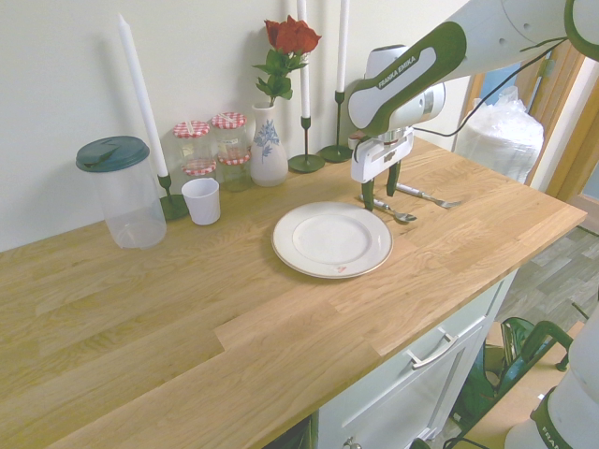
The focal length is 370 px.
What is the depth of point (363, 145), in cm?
75.9
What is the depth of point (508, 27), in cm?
43.0
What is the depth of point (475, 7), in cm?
45.3
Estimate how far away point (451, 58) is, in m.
0.475
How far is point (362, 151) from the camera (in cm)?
75.5
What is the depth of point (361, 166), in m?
0.763
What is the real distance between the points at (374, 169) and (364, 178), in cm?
3.7
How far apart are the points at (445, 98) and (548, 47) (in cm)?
21.4
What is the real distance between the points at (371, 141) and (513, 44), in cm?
35.1
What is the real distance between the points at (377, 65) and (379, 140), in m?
0.147
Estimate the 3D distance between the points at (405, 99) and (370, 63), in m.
0.196
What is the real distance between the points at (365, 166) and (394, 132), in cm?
9.1
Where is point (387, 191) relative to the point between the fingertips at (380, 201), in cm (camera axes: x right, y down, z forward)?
2.3, -2.7, 2.0
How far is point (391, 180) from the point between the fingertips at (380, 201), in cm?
5.9
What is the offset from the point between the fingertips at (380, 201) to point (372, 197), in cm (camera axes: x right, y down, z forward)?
-3.2, -0.5, -5.8
